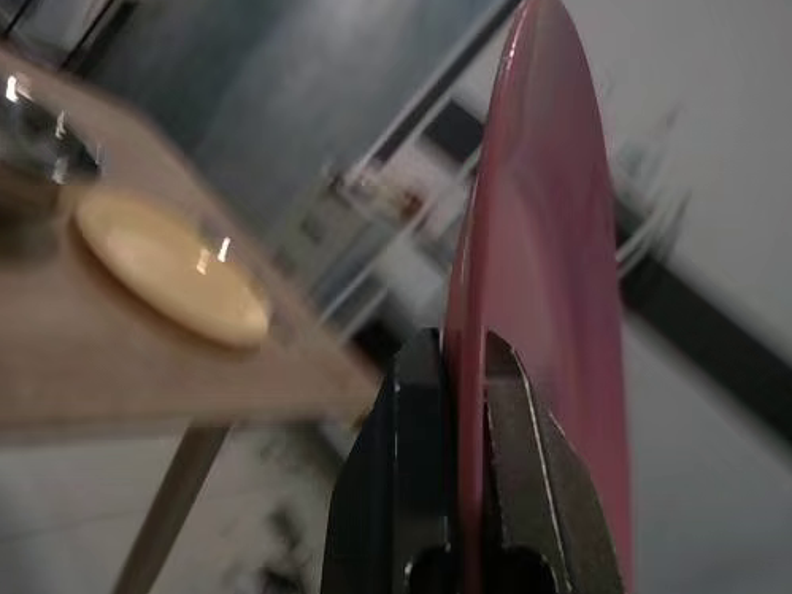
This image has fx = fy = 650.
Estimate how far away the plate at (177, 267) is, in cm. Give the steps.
Real span ≈ 20.4 cm
Opposite edges: (74, 216), (269, 313)
Span in the image = √((269 - 74)² + (313 - 216)²) = 218 px
Distance from the camera = focal length · real span / span in the image = 650 · 20.4 / 218 = 60.8 cm
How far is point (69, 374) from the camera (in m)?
0.380
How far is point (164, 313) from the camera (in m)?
0.510
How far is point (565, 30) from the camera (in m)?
0.153
